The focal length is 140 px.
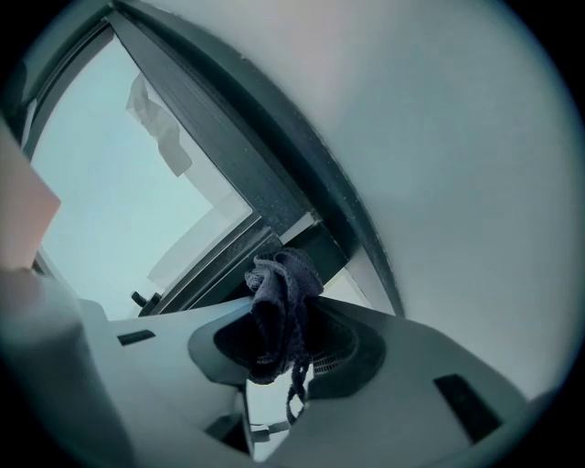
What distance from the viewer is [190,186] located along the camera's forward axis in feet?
0.78

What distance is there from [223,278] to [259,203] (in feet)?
0.23

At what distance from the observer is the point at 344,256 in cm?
14.7

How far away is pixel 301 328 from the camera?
0.08 metres

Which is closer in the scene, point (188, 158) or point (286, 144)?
point (286, 144)

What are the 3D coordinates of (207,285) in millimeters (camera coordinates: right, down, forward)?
(-75, 50, 109)

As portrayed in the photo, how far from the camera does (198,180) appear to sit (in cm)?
23.9

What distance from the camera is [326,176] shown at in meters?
0.09

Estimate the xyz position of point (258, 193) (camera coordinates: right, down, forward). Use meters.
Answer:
(-0.023, -0.027, 0.096)

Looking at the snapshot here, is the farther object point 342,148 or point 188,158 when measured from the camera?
point 188,158

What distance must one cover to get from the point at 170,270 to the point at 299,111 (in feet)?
1.28

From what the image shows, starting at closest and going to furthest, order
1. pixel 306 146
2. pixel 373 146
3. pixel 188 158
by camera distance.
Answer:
pixel 373 146
pixel 306 146
pixel 188 158

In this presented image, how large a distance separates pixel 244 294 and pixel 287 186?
0.359 ft

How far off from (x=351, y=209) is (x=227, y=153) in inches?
3.77

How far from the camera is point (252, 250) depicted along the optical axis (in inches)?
4.68

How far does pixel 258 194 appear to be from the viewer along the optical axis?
9.6cm

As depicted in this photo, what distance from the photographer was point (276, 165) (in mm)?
97
